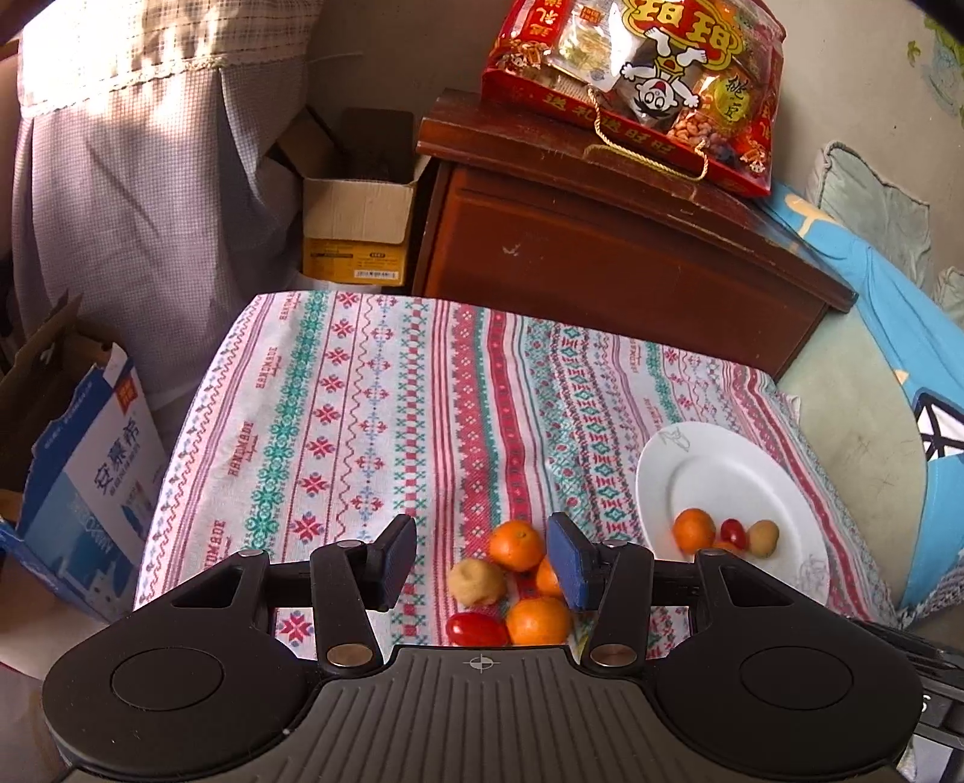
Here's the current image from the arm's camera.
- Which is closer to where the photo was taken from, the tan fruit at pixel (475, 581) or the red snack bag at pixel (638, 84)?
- The tan fruit.
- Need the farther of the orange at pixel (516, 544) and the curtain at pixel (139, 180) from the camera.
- The curtain.
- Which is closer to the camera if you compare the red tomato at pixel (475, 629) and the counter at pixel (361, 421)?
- The red tomato.
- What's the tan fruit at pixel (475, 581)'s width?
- About 2.9 centimeters.
